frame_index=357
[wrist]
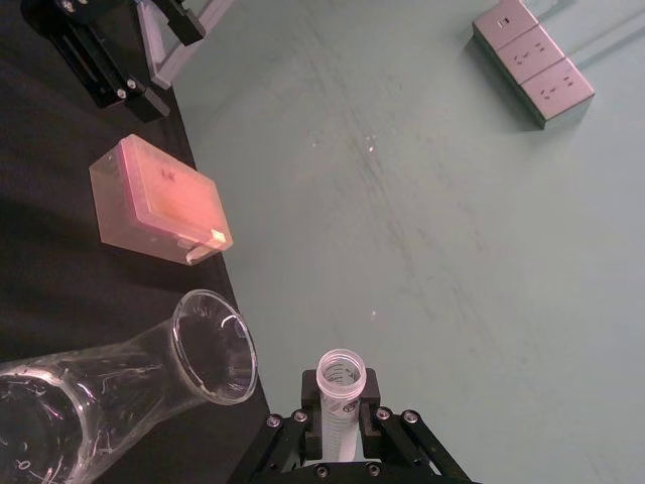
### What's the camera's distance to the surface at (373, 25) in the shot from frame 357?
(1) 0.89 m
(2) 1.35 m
(1) 0.89 m

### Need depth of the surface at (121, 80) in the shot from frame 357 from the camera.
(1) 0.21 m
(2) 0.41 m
(1) 0.21 m

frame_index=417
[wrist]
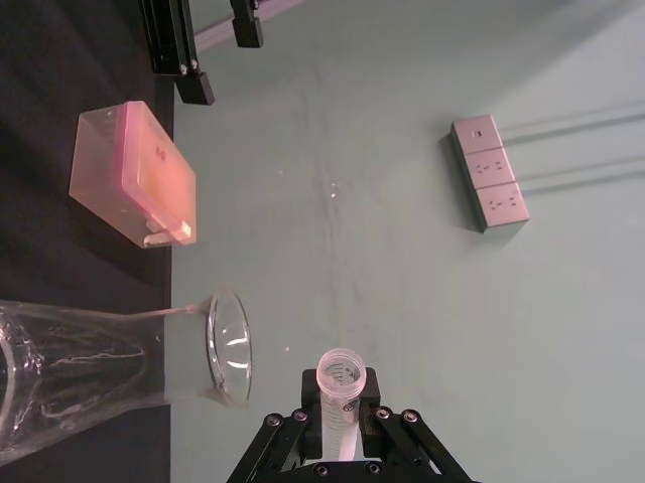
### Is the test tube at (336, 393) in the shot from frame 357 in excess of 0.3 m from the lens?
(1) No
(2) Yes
(1) No

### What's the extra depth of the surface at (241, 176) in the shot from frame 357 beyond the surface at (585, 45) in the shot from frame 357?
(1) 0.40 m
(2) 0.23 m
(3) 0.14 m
(2) 0.23 m

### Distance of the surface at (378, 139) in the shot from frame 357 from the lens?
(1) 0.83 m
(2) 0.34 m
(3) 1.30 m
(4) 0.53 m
(1) 0.83 m

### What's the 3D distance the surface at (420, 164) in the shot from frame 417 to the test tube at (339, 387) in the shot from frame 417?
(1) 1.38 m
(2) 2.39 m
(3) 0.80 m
(3) 0.80 m

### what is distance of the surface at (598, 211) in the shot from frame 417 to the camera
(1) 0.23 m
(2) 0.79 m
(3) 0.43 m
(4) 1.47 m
(2) 0.79 m

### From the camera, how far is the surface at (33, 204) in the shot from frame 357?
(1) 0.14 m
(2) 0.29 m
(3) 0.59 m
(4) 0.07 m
(2) 0.29 m

